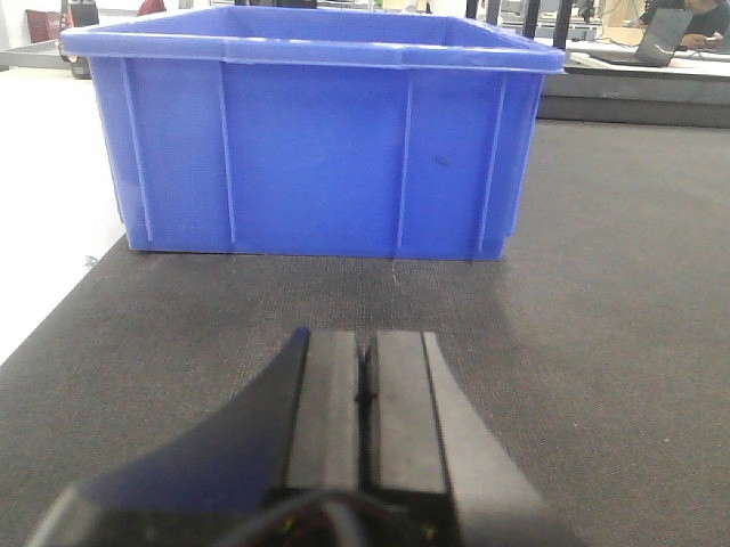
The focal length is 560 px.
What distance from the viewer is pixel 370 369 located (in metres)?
0.099

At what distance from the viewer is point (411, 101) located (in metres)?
0.410

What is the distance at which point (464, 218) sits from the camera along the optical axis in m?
0.456

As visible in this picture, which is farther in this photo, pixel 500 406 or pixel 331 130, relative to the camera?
pixel 331 130

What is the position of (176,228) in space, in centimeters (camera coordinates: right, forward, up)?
(-14.2, 45.6, 1.6)

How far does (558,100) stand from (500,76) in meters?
0.664

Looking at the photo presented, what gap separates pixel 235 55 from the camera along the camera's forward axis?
1.247 feet

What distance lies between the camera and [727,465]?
279mm

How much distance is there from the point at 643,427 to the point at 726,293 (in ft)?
0.689

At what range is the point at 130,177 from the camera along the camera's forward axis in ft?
1.419

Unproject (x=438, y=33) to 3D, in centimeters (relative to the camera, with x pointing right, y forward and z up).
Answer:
(12.0, 78.4, 29.8)

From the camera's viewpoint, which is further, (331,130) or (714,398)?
(331,130)

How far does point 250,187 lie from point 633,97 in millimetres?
825

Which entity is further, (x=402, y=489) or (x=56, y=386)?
(x=56, y=386)

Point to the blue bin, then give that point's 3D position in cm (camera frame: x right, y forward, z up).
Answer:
(313,137), at (-2.9, 42.1, 8.3)

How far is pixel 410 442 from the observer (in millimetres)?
80

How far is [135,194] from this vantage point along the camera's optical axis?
1.441 ft

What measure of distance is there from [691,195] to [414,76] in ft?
1.469
